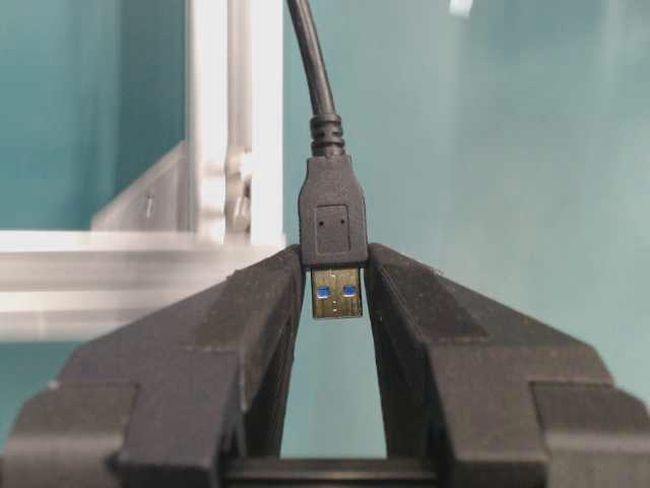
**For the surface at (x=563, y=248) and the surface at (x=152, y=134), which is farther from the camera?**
the surface at (x=563, y=248)

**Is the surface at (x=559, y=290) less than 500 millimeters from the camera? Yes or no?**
yes

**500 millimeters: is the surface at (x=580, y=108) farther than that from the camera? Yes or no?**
no

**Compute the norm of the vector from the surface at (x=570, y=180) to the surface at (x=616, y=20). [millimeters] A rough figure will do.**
It comes to 73 millimeters.

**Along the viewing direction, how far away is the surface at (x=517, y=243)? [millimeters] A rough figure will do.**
I'd estimate 268 millimeters.

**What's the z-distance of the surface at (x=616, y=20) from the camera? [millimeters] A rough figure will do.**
I'd estimate 278 millimeters.

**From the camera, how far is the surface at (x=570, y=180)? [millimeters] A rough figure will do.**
Roughly 274 millimeters from the viewpoint.

